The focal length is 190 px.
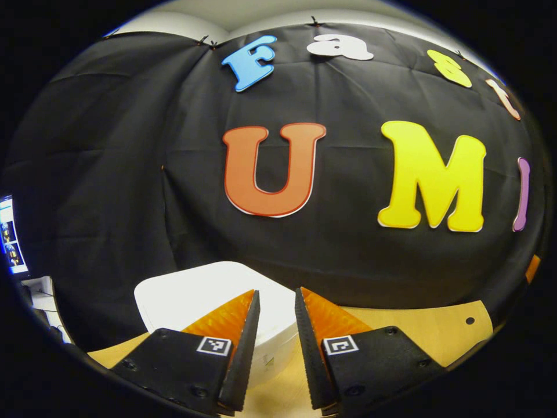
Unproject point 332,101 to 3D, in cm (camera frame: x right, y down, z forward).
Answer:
(14.9, -34.7, 42.8)

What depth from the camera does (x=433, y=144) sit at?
0.33m

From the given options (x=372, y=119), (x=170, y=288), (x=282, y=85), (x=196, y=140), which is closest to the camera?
(x=170, y=288)

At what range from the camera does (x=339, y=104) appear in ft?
1.38

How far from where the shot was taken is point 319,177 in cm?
46.0

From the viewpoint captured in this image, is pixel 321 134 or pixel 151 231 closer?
pixel 321 134

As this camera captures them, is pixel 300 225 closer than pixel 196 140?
Yes

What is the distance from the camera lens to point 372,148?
1.306ft

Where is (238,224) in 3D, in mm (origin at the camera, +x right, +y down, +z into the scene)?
(-123, 53, 553)

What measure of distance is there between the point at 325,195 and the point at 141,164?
65.3 cm

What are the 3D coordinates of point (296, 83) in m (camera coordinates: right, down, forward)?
(0.052, -0.449, 0.460)

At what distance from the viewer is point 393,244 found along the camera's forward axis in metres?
0.39

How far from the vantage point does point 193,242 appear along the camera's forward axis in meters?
0.64

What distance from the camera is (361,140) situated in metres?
0.41

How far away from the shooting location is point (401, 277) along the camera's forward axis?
393 millimetres

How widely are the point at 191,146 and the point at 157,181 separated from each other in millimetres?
207

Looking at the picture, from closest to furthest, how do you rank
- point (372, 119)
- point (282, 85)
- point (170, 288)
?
point (170, 288), point (372, 119), point (282, 85)

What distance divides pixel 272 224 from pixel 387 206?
1.012 ft

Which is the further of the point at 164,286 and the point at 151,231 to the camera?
the point at 151,231

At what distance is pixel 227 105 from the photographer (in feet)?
1.82

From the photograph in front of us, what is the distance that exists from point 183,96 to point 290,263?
0.84 meters

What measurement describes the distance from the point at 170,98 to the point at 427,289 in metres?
1.23

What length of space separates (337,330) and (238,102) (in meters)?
0.70
